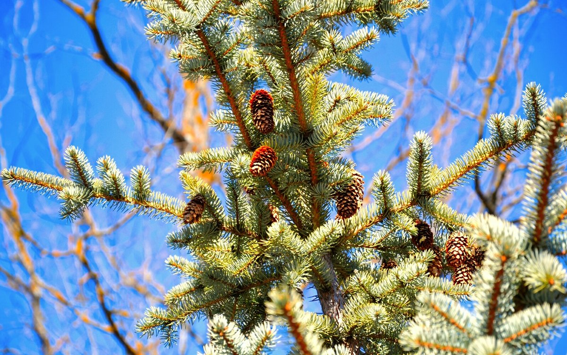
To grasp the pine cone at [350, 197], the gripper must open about 4.6 cm.
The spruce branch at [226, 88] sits 113.9 cm from the camera.
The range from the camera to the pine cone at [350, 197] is 115.6 cm.
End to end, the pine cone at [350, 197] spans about 8.0 cm.
